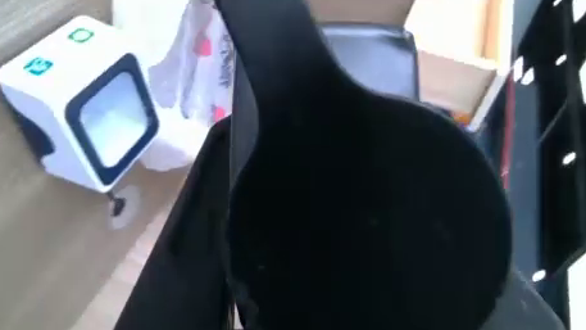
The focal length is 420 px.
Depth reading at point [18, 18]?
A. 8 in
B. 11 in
B
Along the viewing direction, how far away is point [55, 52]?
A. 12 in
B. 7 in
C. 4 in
A
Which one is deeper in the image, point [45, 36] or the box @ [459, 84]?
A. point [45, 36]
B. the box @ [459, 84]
B
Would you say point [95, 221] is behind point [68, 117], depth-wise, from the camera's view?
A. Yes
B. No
A
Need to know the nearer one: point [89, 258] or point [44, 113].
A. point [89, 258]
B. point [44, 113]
B
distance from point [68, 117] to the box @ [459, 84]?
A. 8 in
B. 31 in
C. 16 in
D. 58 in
B
